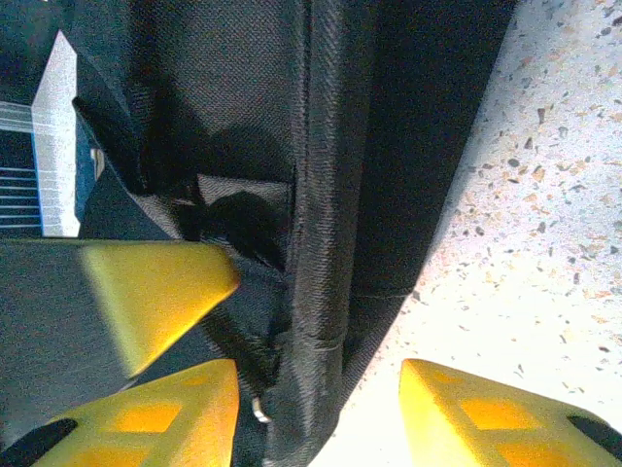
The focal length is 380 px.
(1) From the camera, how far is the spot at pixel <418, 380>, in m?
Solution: The depth is 0.078m.
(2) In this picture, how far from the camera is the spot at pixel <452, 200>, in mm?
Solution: I'd estimate 136mm.
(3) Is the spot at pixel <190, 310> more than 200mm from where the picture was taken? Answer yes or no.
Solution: No
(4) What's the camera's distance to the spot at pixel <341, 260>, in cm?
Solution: Maybe 9.8cm.
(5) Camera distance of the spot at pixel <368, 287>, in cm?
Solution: The camera is 14.4cm from the spot at pixel <368, 287>.
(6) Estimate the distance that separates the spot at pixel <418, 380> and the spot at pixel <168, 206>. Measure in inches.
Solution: That's roughly 5.2in.
